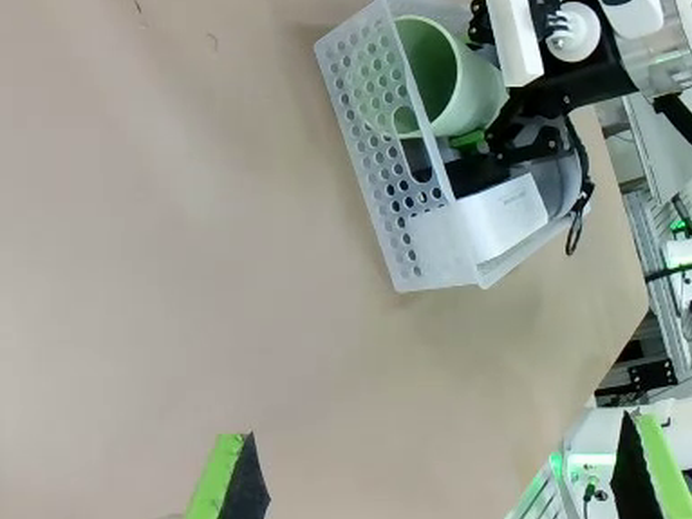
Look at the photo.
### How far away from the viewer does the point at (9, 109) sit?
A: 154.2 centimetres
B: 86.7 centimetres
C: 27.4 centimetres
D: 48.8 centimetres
C: 27.4 centimetres

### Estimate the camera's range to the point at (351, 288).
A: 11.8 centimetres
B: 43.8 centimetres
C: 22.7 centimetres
B: 43.8 centimetres

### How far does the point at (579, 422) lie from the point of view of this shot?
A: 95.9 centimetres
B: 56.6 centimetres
A: 95.9 centimetres

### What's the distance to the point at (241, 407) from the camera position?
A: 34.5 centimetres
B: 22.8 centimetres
A: 34.5 centimetres

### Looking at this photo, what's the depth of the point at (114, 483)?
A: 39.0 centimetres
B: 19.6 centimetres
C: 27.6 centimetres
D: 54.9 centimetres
C: 27.6 centimetres

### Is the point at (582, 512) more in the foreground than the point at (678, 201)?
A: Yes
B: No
A: Yes

